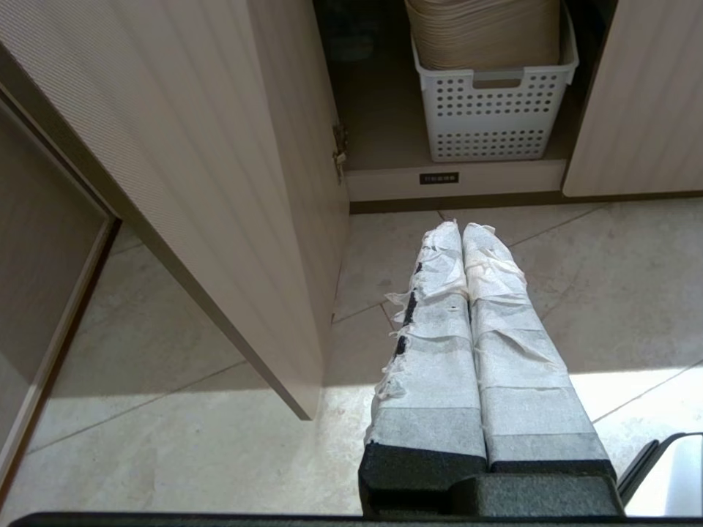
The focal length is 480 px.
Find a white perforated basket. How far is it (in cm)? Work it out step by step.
Position in the image: (490, 123)
Opposite edges: (424, 102), (572, 76)
Size in the image = sqrt((572 - 424)^2 + (102 - 76)^2) = 150 px
Actual size: about 24.3 cm
Depth = focal length * actual size / size in the image = 480 * 24.3 / 150 = 77.8 cm
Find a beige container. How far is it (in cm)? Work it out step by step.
Position in the image: (480, 35)
Opposite edges: (413, 35), (559, 35)
Size in the image = 559 - 413 = 146 px
Actual size: about 23.3 cm
Depth = focal length * actual size / size in the image = 480 * 23.3 / 146 = 76.6 cm
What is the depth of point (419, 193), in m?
0.898
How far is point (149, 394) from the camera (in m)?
0.761
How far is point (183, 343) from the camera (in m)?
0.808
